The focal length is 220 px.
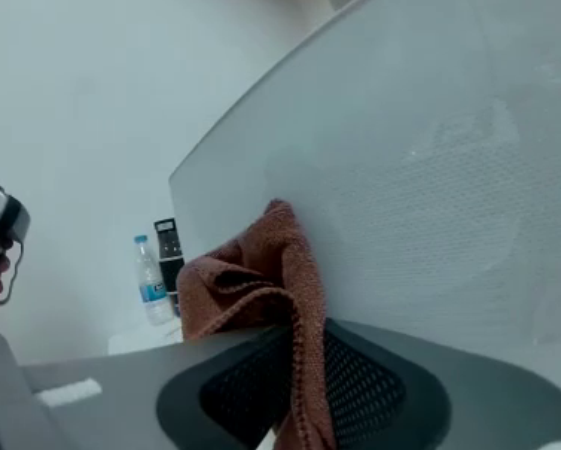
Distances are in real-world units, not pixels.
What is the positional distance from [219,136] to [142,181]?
0.57 m

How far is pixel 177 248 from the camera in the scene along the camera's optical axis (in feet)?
1.88

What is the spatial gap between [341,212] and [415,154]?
41mm

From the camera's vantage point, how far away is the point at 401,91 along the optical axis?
0.07 m

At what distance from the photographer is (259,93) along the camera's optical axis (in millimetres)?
116

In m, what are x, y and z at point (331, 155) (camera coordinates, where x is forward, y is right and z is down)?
(0.094, 0.022, -0.031)

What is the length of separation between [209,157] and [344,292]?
139 millimetres

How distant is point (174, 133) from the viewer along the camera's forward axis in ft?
2.23

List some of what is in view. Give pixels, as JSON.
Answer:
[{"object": "rust-red cloth", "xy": [267, 280]}]

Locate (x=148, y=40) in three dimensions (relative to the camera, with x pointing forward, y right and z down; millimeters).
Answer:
(632, -513, -654)

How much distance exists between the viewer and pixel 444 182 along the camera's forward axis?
6.3cm

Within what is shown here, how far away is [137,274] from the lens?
0.54m

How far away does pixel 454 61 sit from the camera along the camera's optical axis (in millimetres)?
49

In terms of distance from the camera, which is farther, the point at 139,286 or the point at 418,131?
the point at 139,286

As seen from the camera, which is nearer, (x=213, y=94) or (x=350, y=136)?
(x=350, y=136)

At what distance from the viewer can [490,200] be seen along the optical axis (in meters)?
0.05

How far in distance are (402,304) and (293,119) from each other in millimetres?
100

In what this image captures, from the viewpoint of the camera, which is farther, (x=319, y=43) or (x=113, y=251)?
(x=113, y=251)
